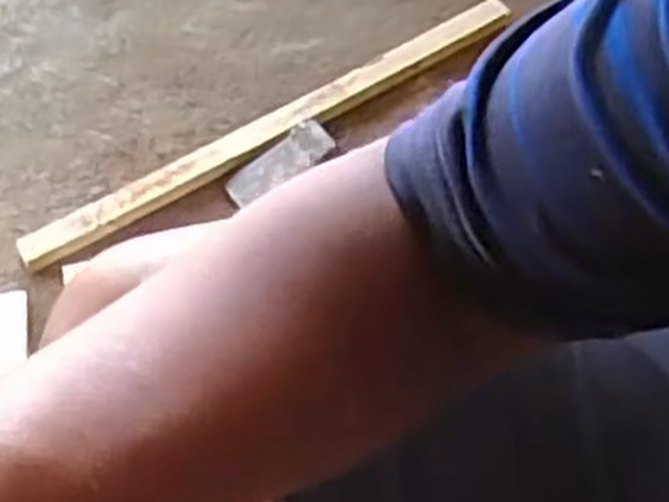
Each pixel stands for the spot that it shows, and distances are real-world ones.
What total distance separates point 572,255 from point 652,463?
231 mm

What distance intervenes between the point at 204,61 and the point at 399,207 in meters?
0.791

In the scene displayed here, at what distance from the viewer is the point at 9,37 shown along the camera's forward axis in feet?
3.741

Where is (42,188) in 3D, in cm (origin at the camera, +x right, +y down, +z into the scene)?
(-28.8, -6.2, 101.8)

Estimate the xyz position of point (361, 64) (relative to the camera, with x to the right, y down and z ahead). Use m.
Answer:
(0.028, -0.193, 1.097)

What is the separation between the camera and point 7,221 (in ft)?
3.294

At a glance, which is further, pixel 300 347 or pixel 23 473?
pixel 300 347

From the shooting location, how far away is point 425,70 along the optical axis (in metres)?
1.101

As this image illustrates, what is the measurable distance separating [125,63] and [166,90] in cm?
6.6

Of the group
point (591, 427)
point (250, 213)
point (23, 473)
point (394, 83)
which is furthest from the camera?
point (394, 83)

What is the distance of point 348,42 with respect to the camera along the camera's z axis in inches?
44.82

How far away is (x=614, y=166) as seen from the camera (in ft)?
1.036

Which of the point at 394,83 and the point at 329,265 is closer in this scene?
the point at 329,265

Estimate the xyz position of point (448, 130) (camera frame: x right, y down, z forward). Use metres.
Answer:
(0.038, -0.040, 0.357)

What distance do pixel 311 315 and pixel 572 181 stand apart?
89 mm

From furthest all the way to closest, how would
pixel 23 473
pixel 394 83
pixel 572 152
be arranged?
pixel 394 83 → pixel 572 152 → pixel 23 473

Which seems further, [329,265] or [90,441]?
[329,265]

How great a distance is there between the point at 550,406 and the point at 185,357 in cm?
24.8

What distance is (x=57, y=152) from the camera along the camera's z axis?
1.042 m

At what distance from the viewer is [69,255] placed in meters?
0.972

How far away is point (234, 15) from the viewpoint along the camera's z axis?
1148 millimetres

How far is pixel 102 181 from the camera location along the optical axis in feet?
3.364

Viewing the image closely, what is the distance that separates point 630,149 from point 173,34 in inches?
35.20
